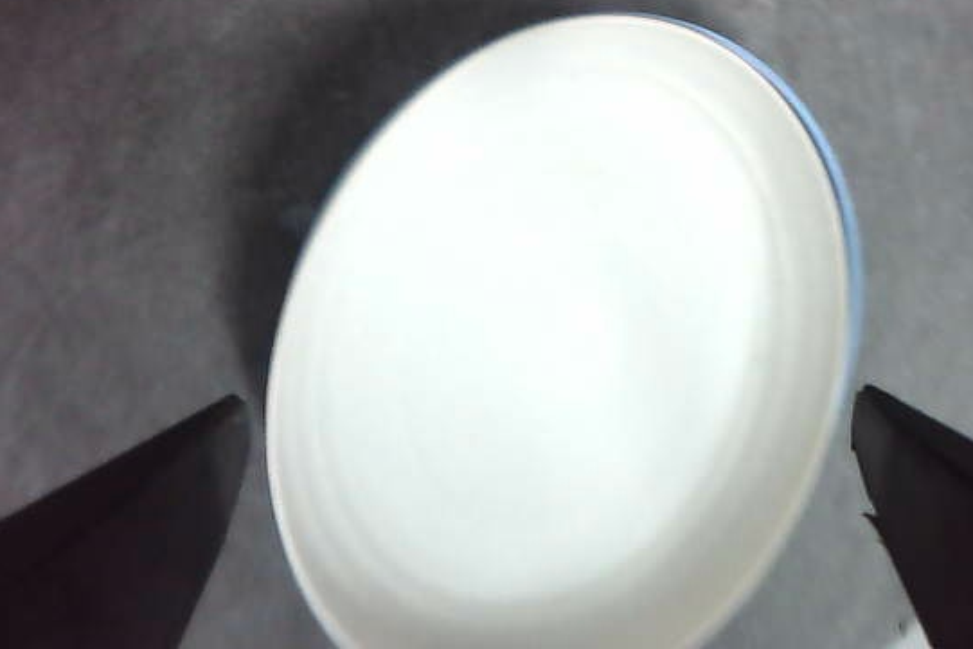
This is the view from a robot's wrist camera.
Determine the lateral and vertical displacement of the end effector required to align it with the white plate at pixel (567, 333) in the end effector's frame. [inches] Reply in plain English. Move 0.1 inches right and 2.1 inches down.
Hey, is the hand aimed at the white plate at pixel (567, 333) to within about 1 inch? No
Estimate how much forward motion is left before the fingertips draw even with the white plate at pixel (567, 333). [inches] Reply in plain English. Close to 4.8 inches.
